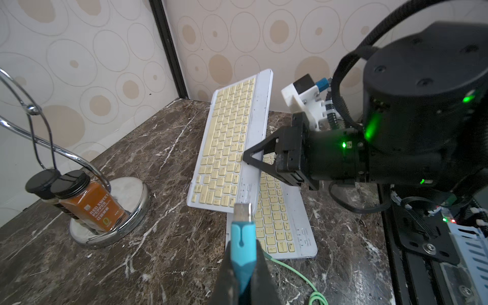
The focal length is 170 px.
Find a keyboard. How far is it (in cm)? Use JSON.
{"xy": [224, 184], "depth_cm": 27.3}
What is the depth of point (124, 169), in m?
0.45
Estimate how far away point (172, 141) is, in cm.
52.0
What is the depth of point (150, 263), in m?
0.28
